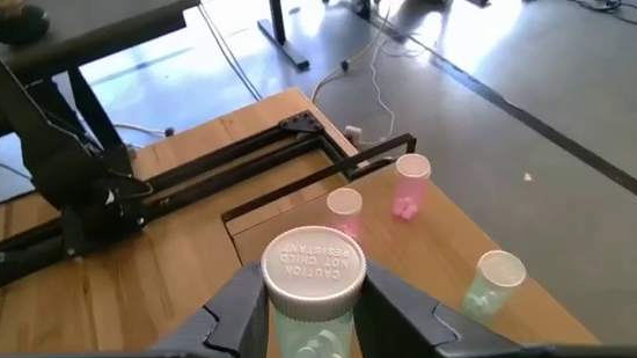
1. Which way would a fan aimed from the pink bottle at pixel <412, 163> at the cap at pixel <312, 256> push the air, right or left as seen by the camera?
left
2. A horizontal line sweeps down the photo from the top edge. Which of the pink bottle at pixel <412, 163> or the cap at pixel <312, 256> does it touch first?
the pink bottle
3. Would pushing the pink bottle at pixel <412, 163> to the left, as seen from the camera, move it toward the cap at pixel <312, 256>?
yes
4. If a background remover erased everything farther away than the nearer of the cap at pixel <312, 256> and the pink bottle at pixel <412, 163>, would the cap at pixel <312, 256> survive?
yes
